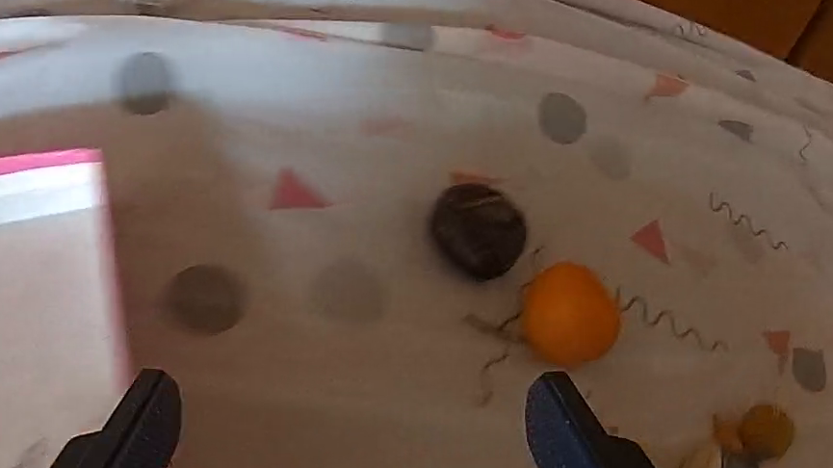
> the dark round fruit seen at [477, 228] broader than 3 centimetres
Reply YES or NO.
YES.
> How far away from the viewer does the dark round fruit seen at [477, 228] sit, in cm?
23.2 centimetres from the camera.
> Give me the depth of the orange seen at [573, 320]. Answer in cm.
Roughly 20.3 centimetres from the viewpoint.
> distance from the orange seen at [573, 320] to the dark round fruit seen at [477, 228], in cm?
Best guess: 5.3 centimetres.
